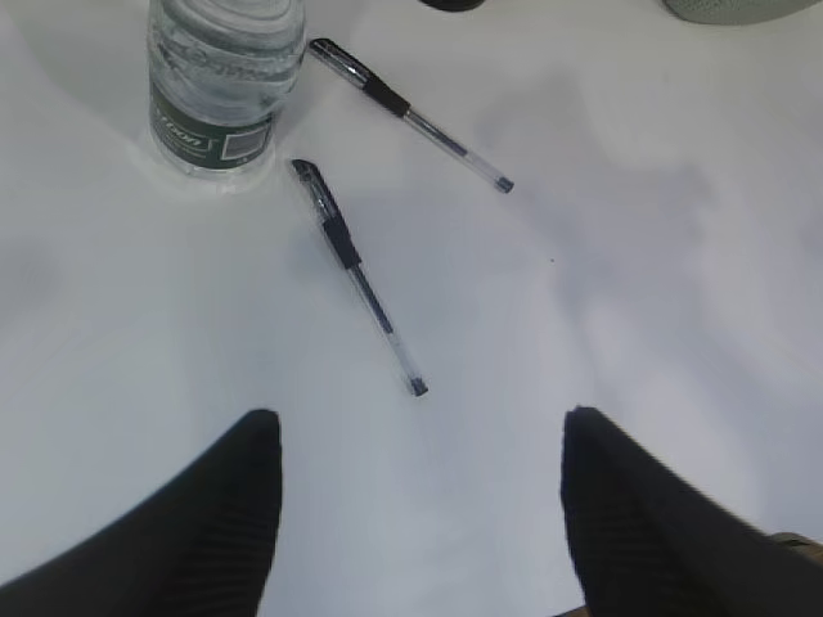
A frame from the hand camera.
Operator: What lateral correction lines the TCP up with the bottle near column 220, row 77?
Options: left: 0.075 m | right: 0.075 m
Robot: left: 0.075 m
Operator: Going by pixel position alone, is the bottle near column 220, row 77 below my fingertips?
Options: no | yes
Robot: no
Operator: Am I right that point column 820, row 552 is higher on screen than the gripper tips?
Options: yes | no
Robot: no
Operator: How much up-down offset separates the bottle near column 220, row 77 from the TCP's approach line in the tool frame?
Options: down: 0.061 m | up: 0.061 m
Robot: up: 0.061 m
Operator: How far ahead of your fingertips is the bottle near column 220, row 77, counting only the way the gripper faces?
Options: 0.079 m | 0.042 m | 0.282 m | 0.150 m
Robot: 0.150 m
